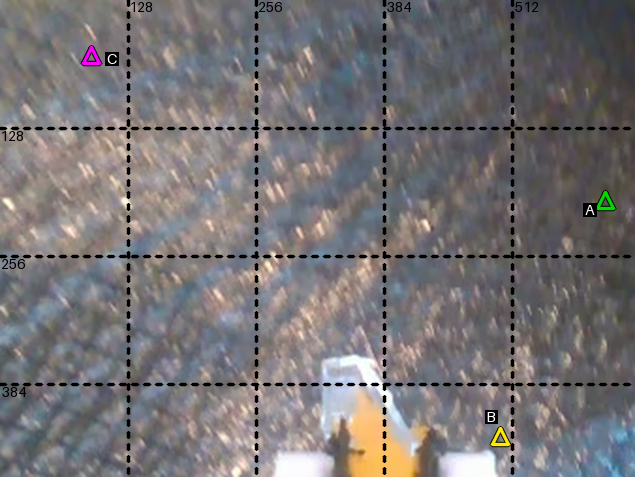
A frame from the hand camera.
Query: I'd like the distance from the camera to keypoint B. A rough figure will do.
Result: 15 inches.
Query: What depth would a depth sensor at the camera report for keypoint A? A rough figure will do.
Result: 15 inches.
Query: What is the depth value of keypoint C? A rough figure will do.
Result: 13 inches.
